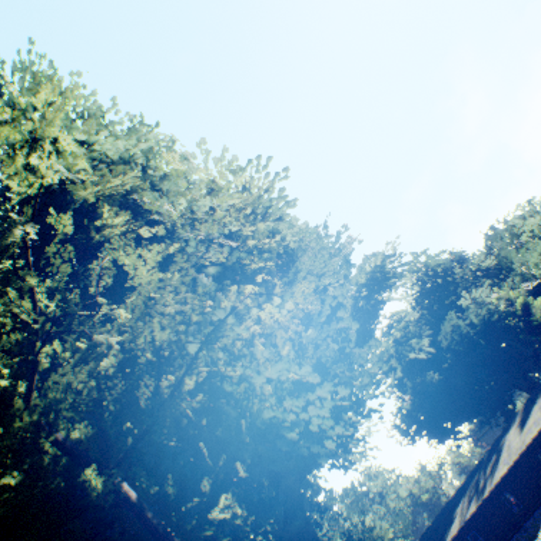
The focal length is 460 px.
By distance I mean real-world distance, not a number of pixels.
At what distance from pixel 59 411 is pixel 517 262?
57529 mm

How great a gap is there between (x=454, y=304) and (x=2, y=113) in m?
56.7

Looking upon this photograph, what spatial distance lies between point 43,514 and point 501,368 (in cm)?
4800

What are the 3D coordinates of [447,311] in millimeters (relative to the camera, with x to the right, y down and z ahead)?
(23745, 5420, 58061)

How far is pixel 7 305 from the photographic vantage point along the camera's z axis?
1186 centimetres

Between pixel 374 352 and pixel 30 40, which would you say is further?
pixel 374 352

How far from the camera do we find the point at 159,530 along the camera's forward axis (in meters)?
11.5

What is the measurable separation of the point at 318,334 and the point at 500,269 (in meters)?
48.5

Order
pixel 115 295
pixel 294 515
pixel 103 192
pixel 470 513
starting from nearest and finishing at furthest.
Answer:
pixel 103 192 → pixel 115 295 → pixel 294 515 → pixel 470 513

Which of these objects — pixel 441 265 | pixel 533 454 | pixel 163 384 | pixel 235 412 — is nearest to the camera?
pixel 163 384

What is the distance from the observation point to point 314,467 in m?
31.6

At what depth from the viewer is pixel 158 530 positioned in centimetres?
1153

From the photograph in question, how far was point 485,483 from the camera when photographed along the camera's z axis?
3668cm

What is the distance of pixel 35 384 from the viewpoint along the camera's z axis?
1184 centimetres

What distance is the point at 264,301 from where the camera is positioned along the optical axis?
30.5 m

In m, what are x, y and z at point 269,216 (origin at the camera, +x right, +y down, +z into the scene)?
(0.20, -3.61, 31.09)

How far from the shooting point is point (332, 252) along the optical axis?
39.3 meters

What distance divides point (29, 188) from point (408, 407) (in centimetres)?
4913

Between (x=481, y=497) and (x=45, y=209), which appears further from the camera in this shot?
(x=481, y=497)

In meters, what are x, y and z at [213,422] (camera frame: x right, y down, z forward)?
(-1.96, 5.72, 17.69)

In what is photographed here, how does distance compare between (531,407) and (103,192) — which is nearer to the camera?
(103,192)

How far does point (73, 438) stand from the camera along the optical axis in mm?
13697

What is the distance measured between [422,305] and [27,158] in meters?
53.5
